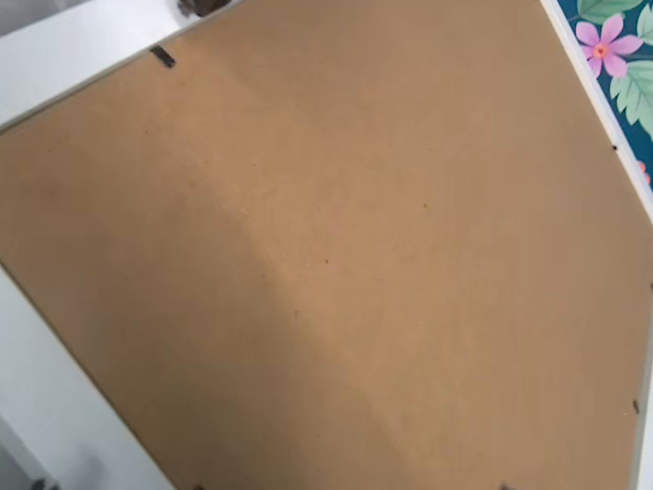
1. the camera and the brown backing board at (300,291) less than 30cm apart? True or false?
true
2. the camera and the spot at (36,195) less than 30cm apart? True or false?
true
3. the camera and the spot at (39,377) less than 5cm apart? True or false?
false
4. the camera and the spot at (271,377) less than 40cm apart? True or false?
true
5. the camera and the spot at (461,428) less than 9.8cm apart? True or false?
false
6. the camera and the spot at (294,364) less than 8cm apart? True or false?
false
